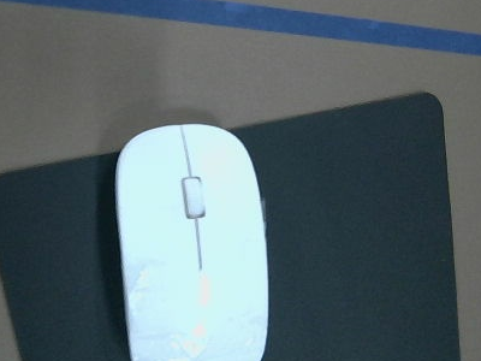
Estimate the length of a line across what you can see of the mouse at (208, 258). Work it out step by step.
Actual span ~ 5.6 cm
Endpoints: (121, 267), (266, 253)
Apparent span = sqrt((266 - 121)**2 + (267 - 253)**2) = 146 px
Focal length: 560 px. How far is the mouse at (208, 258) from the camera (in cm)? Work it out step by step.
Distance = focal length * actual span / apparent span = 560 * 5.6 / 146 = 21.5 cm
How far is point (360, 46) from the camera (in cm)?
24.1
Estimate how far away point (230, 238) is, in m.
0.210
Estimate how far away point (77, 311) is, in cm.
22.1
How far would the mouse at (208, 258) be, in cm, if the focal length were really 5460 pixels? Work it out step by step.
Distance = focal length * actual span / apparent span = 5460 * 5.6 / 146 = 209.4 cm
